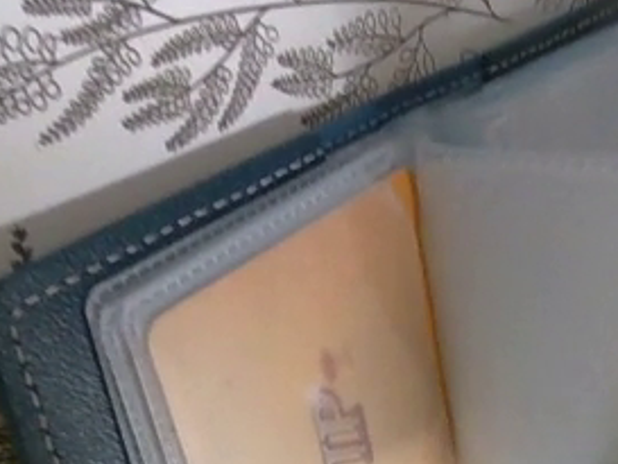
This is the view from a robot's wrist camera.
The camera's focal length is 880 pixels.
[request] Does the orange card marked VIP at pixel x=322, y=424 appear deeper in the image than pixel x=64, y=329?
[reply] Yes
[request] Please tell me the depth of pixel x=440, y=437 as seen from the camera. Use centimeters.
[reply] 14.8 centimeters.
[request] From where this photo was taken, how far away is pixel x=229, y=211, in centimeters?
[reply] It's roughly 11.5 centimeters from the lens.
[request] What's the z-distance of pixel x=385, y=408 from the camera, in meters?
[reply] Roughly 0.137 meters from the viewpoint.
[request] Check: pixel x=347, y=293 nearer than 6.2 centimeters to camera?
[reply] No
